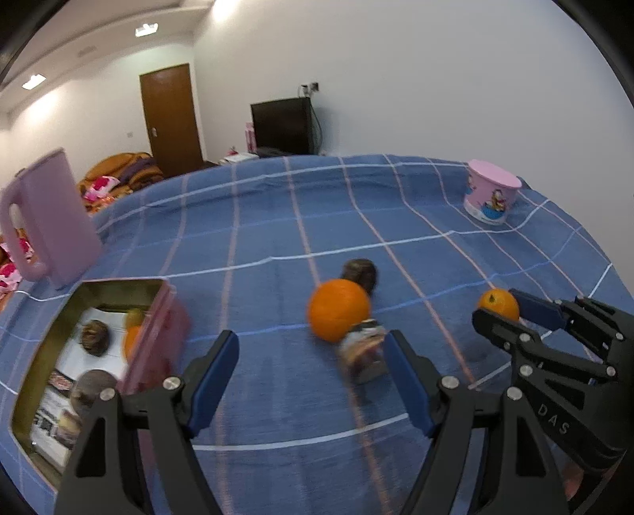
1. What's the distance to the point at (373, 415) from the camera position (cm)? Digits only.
13
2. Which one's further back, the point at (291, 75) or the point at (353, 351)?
point at (291, 75)
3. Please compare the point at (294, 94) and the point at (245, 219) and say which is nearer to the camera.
point at (245, 219)
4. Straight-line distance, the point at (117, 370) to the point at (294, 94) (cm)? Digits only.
198
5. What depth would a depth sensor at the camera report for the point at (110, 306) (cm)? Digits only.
20
